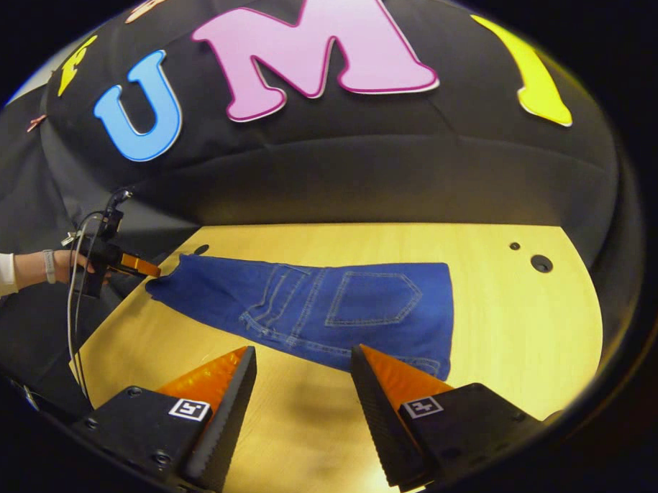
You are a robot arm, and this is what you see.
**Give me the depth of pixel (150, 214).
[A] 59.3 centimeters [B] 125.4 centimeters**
A

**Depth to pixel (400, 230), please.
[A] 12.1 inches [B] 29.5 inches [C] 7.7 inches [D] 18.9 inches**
D

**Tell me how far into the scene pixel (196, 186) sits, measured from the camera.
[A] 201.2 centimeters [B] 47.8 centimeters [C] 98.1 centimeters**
B

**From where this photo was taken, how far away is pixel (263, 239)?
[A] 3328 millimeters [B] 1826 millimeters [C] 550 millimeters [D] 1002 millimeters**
C

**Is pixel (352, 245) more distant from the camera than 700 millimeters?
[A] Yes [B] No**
B

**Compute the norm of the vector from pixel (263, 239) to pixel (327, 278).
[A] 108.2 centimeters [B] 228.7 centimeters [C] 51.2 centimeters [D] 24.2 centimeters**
D

